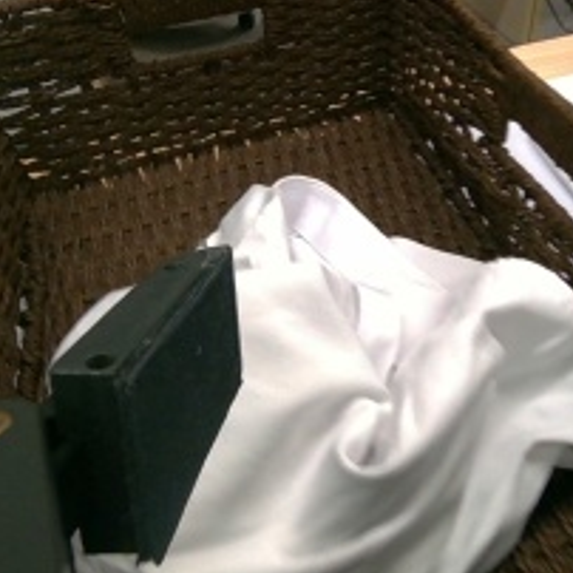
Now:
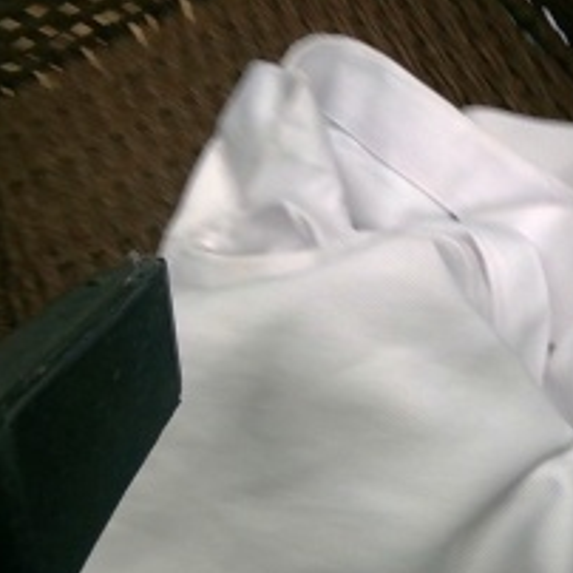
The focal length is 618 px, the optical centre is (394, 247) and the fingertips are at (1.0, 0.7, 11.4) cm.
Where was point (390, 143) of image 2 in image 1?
[332, 247]
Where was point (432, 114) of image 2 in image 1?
[363, 233]
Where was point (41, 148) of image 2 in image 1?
[91, 225]
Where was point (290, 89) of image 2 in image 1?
[270, 197]
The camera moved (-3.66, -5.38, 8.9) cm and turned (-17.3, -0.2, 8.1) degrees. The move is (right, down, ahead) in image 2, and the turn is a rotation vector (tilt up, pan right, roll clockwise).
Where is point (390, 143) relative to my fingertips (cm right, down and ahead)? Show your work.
Same point in image 1: (332, 247)
Lens distortion: small
With the camera's turn undone = (332, 247) rotated by (17.3, 0.2, -8.1) degrees = (318, 64)
Disparity in y = 64 - 143 = -79 px
Pixels from centre = 64 - 247 = -183 px
Depth = (focal length × move down - pixels from centre × move ahead) / disparity = (618 × (-5.38) - (-183) × 8.9) / (-79) = (-3324.84 - (-1628.7)) / (-79) = -1696.14 / (-79) = 21.5 cm
Right of the camera = (x - centre x) × depth / focal length = (390 - 394) × 21.5 / 618 = -0.1 cm
Down from the camera = (y - centre y) × depth / focal length = (143 - 247) × 21.5 / 618 = -3.6 cm
Offset = (right, down, depth) - fingertips = (-0.1, -3.6, 21.5) - (1.0, 0.7, 11.4) = (-1.1, -4.3, 10.1) cm
Would closing now pinch that exact spot? no
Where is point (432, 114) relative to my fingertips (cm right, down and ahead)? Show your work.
Same point in image 1: (363, 233)
Lens distortion: small
With the camera's turn undone = (363, 233) rotated by (17.3, 0.2, -8.1) degrees = (348, 44)
Disparity in x = 348 - 432 = -84 px
Pixels from centre = 348 - 394 = -46 px
Depth = (focal length × move right - pixels from centre × move ahead) / disparity = (618 × (-3.66) - (-46) × 8.9) / (-84) = (-2261.88 - (-409.4)) / (-84) = -1852.48 / (-84) = 22.1 cm
Right of the camera = (x - centre x) × depth / focal length = (432 - 394) × 22.1 / 618 = 1.4 cm
Down from the camera = (y - centre y) × depth / focal length = (114 - 247) × 22.1 / 618 = -4.8 cm
Offset = (right, down, depth) - fingertips = (1.4, -4.8, 22.1) - (1.0, 0.7, 11.4) = (0.4, -5.5, 10.7) cm
Would closing now pinch that exact spot? no
